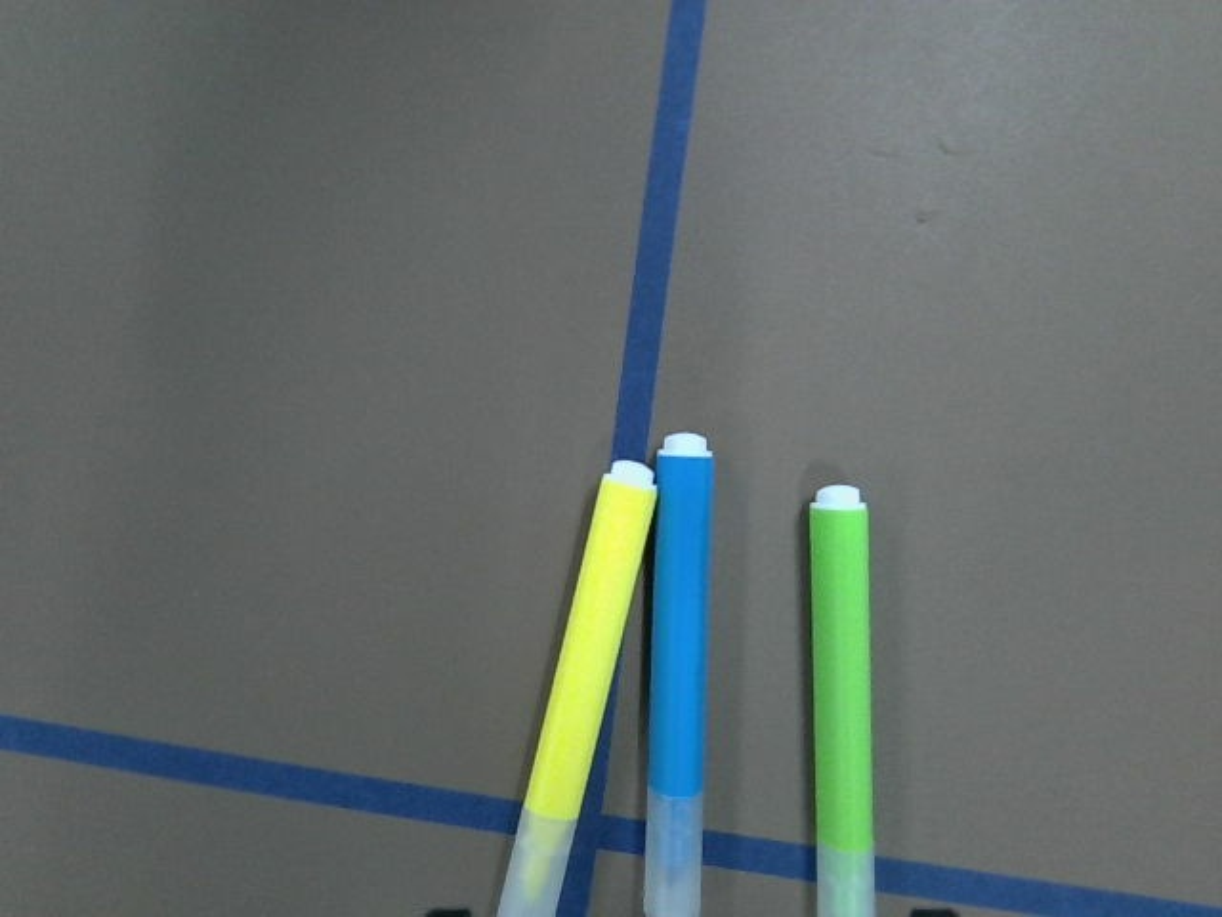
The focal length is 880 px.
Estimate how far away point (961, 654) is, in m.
0.24
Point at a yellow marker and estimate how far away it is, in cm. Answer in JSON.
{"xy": [589, 652], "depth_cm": 22.9}
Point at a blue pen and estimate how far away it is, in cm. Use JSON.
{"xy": [682, 633], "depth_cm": 22.9}
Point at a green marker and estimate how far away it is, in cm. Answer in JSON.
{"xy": [841, 660], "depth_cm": 22.7}
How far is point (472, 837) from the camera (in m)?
0.24
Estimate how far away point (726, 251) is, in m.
0.24
